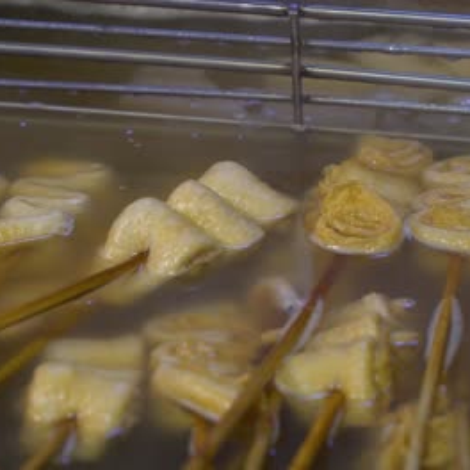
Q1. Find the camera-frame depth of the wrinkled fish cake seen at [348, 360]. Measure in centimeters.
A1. 59.7

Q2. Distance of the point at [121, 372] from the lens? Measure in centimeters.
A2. 61.5

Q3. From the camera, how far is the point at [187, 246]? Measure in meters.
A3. 0.671

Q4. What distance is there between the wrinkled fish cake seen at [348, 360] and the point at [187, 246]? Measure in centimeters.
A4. 10.9

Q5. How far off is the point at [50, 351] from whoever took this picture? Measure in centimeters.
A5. 63.0

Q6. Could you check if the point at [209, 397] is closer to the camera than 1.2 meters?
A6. Yes

